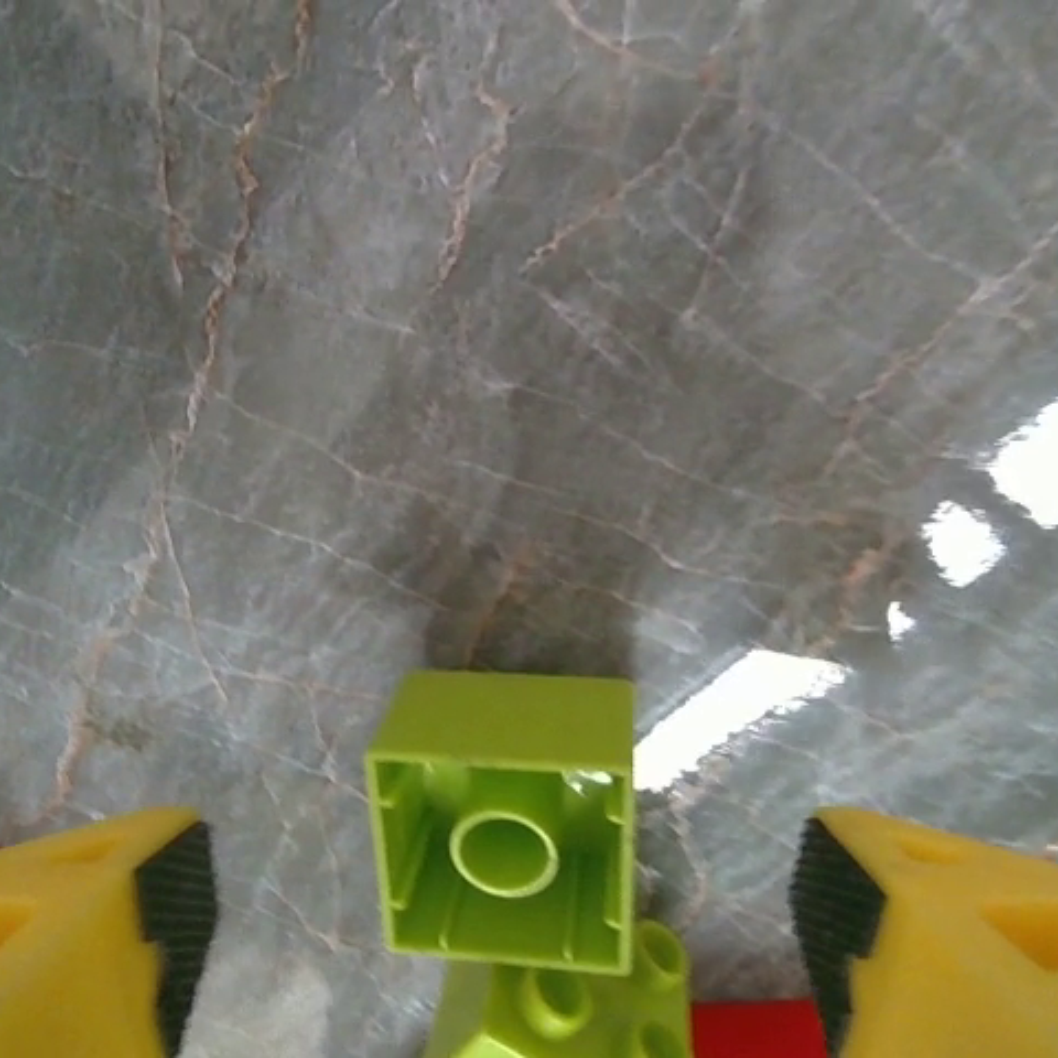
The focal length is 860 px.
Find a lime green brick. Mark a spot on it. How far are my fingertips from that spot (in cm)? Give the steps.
Where the fingertips would meet: at (503, 845), depth ≈ 9.3 cm
Lime green brick: at (499, 776), depth ≈ 10.5 cm
Forward = object depth - fingertip depth = 10.5 - 9.3 = 1.2 cm
Right of the fingertips ≈ -0.1 cm
Down from the fingertips ≈ -0.4 cm
Straight-line distance = √(forward² + right² + down²) = √(1.2² + (-0.1)² + (-0.4)²) = 1.3 cm
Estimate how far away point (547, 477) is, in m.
0.110
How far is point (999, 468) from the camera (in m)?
0.101
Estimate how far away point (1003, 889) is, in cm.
7.0
